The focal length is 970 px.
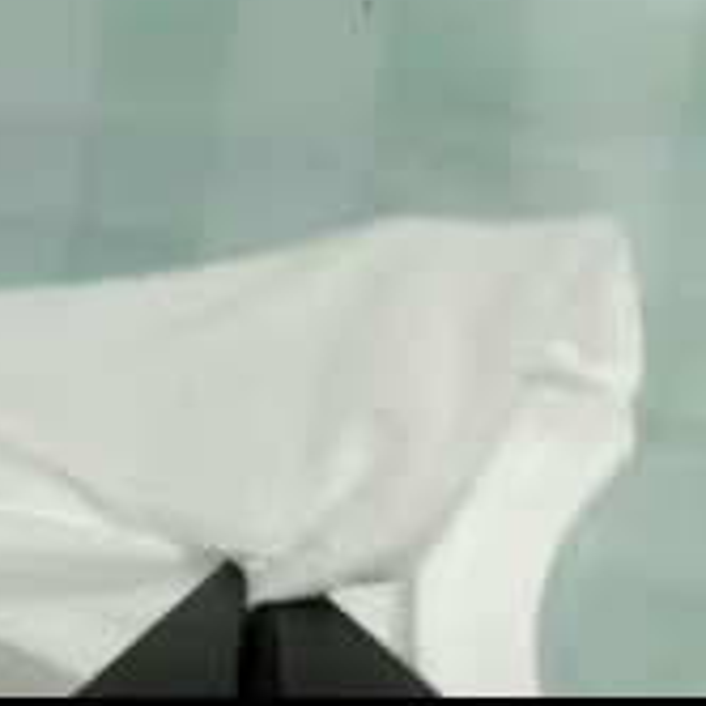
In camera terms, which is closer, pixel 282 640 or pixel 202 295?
pixel 282 640

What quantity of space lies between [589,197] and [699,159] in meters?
0.029

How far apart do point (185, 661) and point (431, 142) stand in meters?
0.176

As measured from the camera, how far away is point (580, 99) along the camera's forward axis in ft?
0.886

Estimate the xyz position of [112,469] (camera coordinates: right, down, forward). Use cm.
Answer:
(-6.7, 3.3, 26.7)

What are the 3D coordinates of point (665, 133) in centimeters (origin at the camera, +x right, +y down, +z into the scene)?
(8.1, -5.7, 26.9)

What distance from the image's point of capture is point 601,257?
27.1cm

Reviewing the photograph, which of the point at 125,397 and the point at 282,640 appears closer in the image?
the point at 282,640

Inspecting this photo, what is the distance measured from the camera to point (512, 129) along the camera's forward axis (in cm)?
27.1

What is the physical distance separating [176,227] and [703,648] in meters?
0.186

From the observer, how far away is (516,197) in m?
0.272

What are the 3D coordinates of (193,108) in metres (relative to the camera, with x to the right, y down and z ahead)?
(-0.045, -0.069, 0.275)

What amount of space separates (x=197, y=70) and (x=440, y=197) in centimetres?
7.7

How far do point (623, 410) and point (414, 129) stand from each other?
0.310 ft

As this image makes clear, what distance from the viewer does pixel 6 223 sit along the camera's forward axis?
0.278 metres

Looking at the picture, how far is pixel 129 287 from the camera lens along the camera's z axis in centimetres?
27.6

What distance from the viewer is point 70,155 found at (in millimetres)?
276

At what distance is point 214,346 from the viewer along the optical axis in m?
0.274

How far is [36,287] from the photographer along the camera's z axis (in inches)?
10.95

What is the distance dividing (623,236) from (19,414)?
172mm
